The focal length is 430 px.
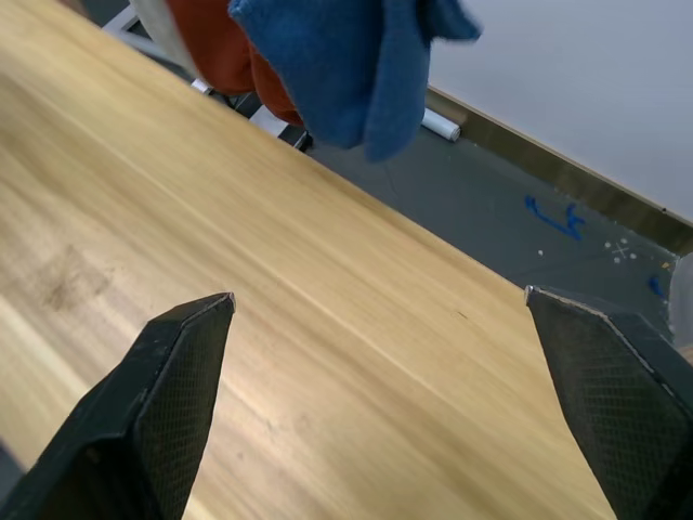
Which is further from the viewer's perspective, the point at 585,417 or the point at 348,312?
the point at 348,312

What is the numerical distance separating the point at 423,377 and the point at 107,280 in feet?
0.763

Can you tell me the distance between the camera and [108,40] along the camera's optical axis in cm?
43.9

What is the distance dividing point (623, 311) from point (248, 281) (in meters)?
0.262

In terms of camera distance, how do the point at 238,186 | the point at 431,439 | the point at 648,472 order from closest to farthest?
the point at 648,472, the point at 431,439, the point at 238,186

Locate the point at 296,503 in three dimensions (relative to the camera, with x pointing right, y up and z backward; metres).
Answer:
(-0.028, -0.138, -0.235)

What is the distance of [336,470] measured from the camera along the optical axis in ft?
0.800

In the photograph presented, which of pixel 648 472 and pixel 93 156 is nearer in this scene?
pixel 648 472

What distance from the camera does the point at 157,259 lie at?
0.313 m

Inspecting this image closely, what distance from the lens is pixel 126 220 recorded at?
1.083ft

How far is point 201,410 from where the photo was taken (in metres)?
0.082

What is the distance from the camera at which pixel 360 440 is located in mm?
252

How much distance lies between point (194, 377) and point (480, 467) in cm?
21.9

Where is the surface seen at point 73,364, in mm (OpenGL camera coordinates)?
(-178, -69, -271)

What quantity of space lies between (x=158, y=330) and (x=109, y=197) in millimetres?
316

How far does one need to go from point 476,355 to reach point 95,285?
0.886 ft

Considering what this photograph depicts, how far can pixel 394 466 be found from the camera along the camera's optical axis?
24.5 cm

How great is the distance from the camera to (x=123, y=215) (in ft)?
1.092

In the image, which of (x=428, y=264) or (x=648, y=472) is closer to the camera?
(x=648, y=472)

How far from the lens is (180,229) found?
0.328 m

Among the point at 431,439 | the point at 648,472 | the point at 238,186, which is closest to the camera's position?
the point at 648,472

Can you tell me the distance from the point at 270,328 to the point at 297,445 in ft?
0.253

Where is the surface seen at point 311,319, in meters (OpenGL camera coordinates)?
(-0.025, -0.042, -0.293)
